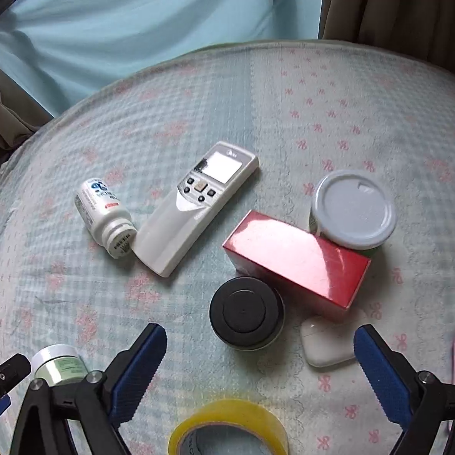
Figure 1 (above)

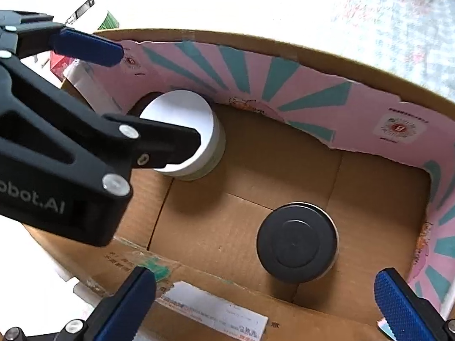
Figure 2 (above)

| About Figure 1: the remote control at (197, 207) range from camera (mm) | 214 |
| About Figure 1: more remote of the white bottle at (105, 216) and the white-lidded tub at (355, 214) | white bottle |
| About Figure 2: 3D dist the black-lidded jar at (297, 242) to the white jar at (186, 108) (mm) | 129 |
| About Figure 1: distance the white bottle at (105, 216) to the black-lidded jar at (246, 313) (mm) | 171 |
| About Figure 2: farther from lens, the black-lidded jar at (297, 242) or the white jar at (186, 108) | white jar |
